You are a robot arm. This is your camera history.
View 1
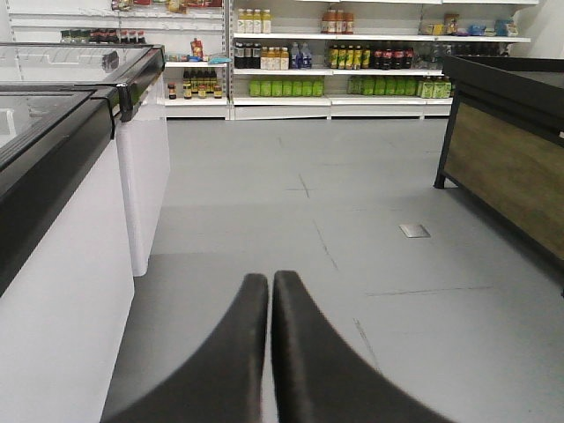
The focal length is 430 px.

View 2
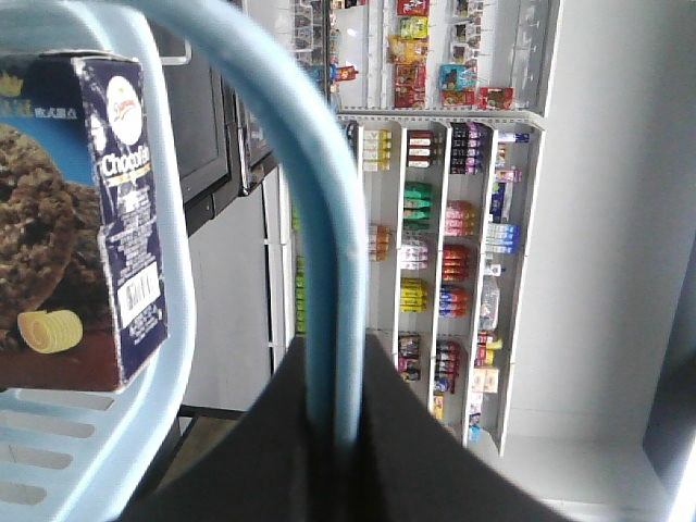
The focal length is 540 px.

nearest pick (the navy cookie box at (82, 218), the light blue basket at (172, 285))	The navy cookie box
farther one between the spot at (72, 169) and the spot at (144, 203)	The spot at (144, 203)
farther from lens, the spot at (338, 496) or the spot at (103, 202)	The spot at (103, 202)
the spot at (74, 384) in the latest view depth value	21 cm
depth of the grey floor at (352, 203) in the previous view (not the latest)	236 cm
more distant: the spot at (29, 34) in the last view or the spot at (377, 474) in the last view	The spot at (29, 34) in the last view
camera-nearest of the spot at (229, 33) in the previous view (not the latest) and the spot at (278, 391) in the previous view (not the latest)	The spot at (278, 391) in the previous view (not the latest)
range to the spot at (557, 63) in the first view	240 cm
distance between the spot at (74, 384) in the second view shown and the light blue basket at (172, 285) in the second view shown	6 cm
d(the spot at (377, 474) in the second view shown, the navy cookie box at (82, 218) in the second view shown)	15 cm
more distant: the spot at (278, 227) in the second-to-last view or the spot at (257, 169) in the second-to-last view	The spot at (257, 169) in the second-to-last view
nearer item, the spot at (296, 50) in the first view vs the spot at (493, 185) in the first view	The spot at (493, 185) in the first view
